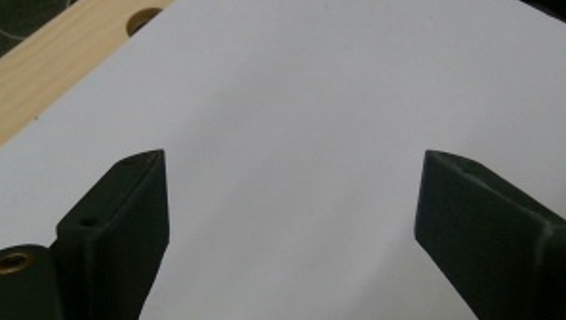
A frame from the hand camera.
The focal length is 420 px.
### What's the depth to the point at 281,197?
328 mm

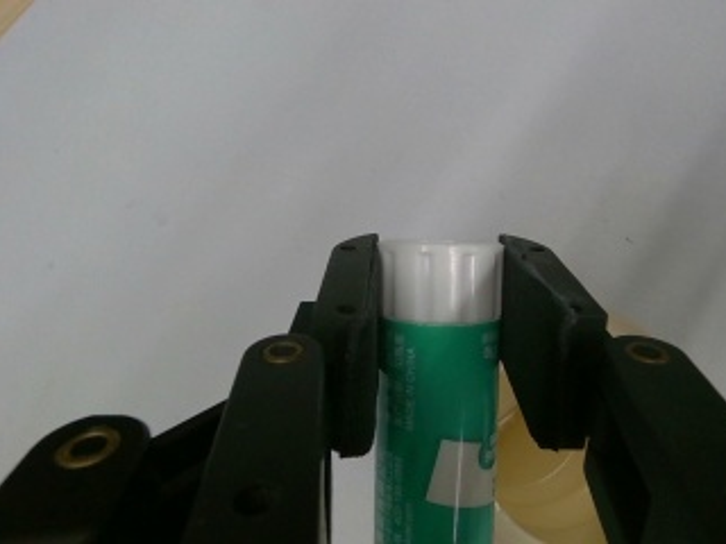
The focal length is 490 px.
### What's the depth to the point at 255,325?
280 mm

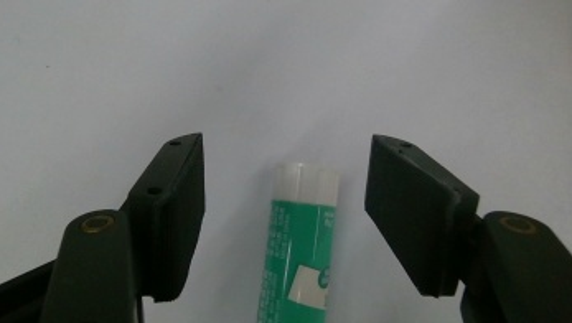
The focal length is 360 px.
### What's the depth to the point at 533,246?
66 mm

